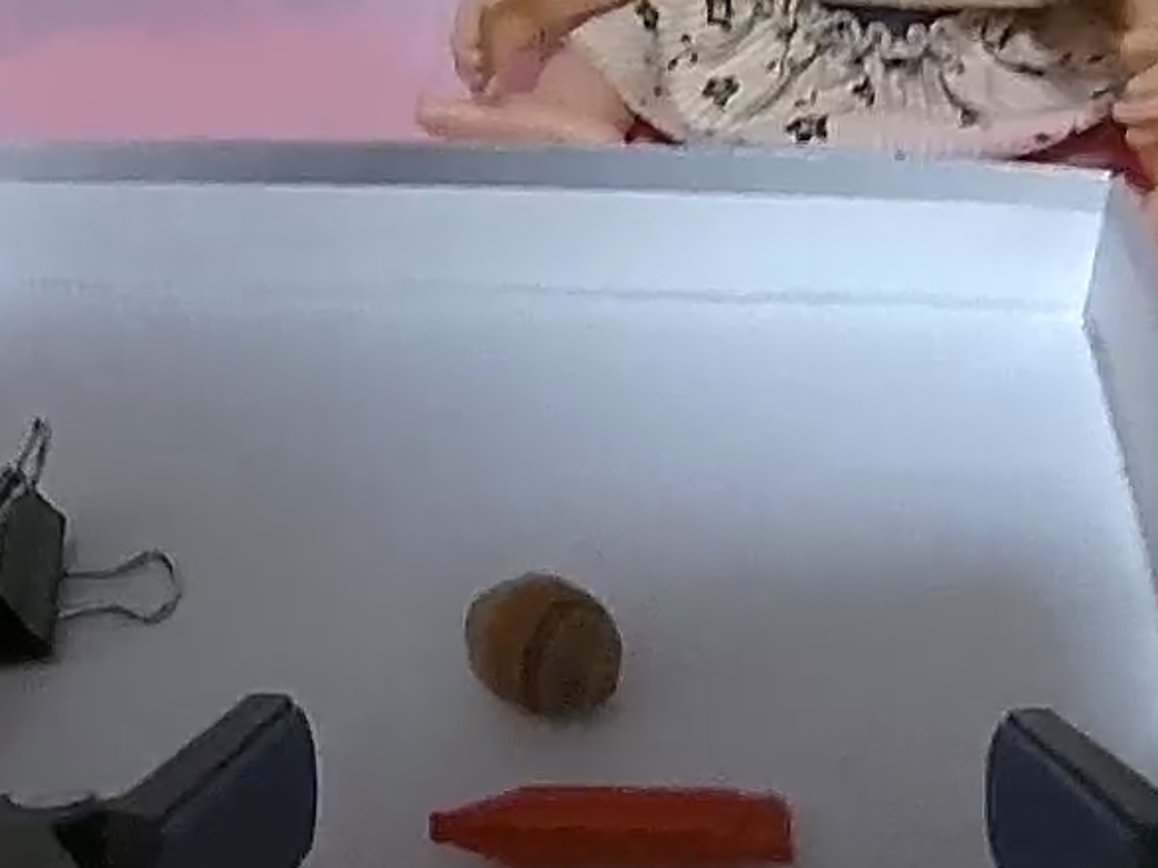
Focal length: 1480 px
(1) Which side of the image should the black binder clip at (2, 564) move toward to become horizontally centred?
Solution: right
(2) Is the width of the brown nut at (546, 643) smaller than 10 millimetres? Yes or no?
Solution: No.
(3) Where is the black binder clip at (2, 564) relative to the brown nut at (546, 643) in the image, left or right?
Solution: left
